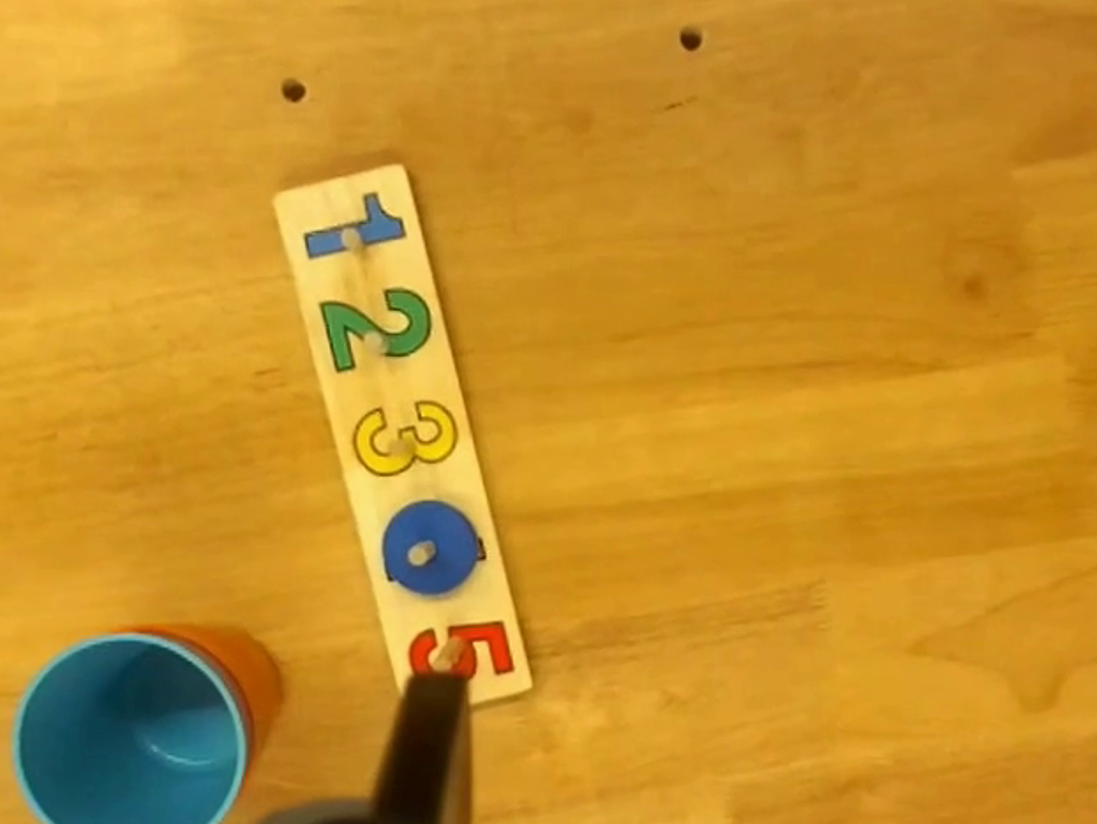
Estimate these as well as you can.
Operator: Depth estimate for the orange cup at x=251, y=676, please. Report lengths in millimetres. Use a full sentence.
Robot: The range from the camera to the orange cup at x=251, y=676 is 485 mm.
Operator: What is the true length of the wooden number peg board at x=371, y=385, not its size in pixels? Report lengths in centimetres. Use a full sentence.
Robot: The physical length of the wooden number peg board at x=371, y=385 comes to roughly 20.5 cm.
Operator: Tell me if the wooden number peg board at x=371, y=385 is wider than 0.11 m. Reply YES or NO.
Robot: NO.
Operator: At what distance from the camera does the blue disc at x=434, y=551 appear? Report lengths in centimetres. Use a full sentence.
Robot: In camera coordinates, the blue disc at x=434, y=551 has a depth of 53.4 cm.
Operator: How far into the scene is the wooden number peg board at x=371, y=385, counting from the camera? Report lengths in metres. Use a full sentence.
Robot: The camera is separated from the wooden number peg board at x=371, y=385 by 0.528 m.
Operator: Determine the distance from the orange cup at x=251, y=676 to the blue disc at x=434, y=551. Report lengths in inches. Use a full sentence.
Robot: As the crow flies, the orange cup at x=251, y=676 to the blue disc at x=434, y=551 is 3.7 in.
